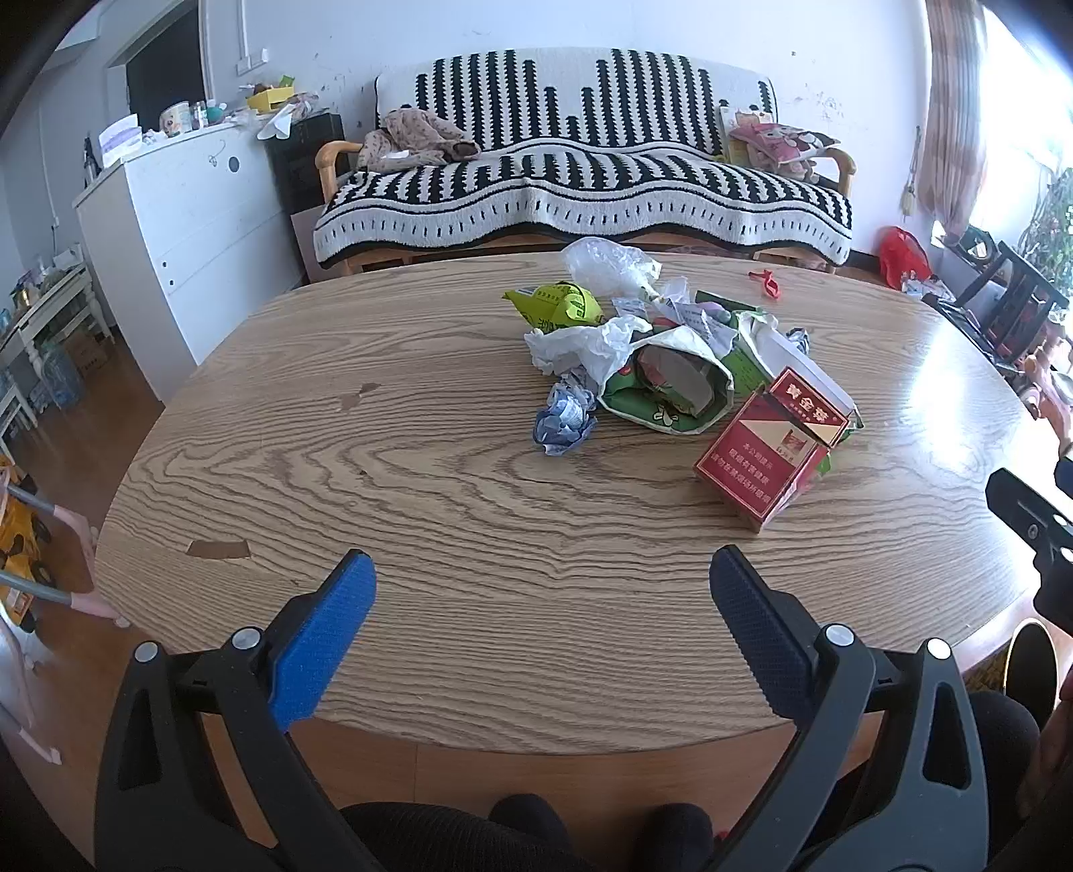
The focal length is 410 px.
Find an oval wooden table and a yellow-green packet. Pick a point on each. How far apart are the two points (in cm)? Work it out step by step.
Oval wooden table: pixel (416, 470), depth ≈ 26.9 cm
Yellow-green packet: pixel (557, 306), depth ≈ 31.0 cm
Difference in the image plane ≈ 15.8 cm
Depth difference = 31.0 - 26.9 = 4.1 cm
Straight-line distance = sqrt(difference in the image plane^2 + depth difference^2) = sqrt(15.8^2 + 4.1^2) = 16.3 cm
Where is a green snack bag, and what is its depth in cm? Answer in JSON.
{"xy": [671, 390], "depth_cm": 26.3}
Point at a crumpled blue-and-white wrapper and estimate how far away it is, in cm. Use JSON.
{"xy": [564, 420], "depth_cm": 24.8}
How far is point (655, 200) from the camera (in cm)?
94.3
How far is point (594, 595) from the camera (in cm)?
20.2
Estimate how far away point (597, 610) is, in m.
0.196
